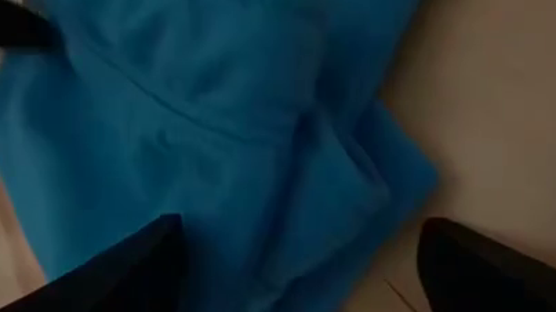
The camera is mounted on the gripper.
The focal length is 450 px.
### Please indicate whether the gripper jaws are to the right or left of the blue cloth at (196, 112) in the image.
right

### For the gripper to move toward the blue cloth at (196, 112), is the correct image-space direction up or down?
up

